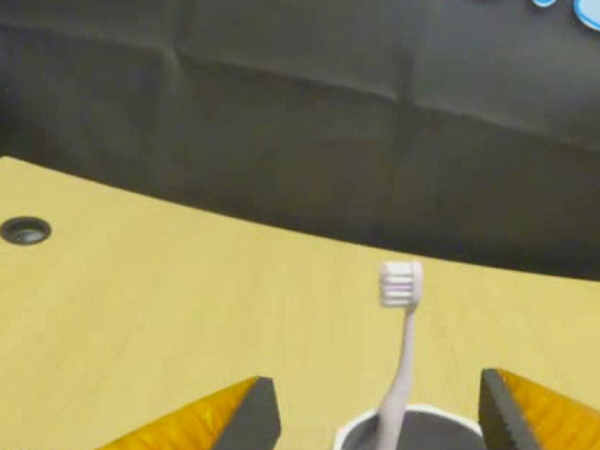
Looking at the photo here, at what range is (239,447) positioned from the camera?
0.114 meters

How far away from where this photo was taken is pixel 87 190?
1.877 ft

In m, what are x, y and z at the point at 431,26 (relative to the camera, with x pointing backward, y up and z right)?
(-0.533, 0.292, 0.166)

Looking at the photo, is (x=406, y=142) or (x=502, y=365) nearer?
(x=502, y=365)

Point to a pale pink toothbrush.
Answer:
(392, 424)

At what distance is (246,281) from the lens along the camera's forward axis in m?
0.467

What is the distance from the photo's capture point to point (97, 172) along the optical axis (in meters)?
0.656

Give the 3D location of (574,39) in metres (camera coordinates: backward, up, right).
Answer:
(-0.510, 0.287, 0.375)

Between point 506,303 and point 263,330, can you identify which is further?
point 506,303

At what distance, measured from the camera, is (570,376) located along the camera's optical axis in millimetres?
373

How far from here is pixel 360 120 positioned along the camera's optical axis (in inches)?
23.41

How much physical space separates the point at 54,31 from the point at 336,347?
2.052 ft

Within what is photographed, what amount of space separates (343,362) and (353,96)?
0.386 m

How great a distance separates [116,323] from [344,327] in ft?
0.671

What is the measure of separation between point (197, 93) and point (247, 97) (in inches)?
2.83

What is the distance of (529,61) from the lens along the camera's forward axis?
0.532 metres

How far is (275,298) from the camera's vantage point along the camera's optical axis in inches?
17.60

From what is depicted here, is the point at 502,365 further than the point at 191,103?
No
